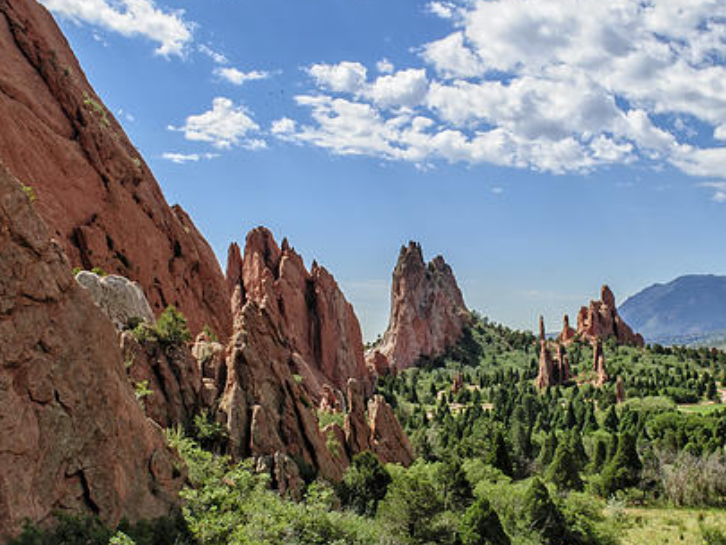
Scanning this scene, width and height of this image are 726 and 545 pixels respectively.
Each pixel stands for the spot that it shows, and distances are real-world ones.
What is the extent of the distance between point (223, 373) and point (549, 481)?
115 ft

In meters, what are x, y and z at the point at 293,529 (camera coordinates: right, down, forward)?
(-3.13, 12.66, 34.12)

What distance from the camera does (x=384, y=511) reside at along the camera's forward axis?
4062 cm

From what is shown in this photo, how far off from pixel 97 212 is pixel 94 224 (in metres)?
1.20

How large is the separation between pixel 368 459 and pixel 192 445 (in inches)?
603

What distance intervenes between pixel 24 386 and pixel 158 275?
25.0 meters

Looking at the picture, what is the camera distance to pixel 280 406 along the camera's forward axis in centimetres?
4616

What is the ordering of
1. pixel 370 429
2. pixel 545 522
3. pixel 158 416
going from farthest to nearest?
pixel 370 429, pixel 545 522, pixel 158 416

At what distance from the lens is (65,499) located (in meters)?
26.9

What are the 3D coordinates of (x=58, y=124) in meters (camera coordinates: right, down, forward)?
(-19.55, -9.76, 47.43)

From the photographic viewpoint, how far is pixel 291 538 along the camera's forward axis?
33.2 meters

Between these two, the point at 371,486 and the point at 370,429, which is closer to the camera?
the point at 371,486

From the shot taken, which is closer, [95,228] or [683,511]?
[95,228]

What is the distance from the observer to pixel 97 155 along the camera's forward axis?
49.1 m

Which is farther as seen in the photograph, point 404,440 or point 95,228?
point 404,440

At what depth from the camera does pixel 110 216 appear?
47802mm

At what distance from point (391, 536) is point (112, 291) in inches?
837

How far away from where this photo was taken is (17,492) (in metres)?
24.6

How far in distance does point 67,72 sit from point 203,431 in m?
28.5

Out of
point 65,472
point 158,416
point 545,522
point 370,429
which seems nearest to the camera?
point 65,472

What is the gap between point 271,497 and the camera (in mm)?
36719

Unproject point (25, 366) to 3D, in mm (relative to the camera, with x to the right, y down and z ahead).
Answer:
(-11956, 3415, 26411)

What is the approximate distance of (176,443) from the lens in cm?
3668
